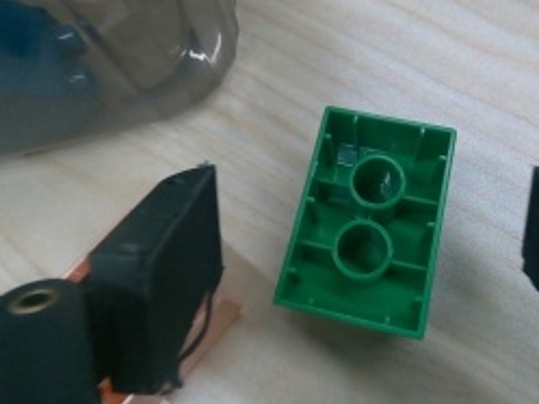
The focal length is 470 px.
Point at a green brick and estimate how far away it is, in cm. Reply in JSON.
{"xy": [358, 273], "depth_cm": 10.6}
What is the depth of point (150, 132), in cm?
14.3
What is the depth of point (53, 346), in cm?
5.3
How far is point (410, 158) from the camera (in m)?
0.12
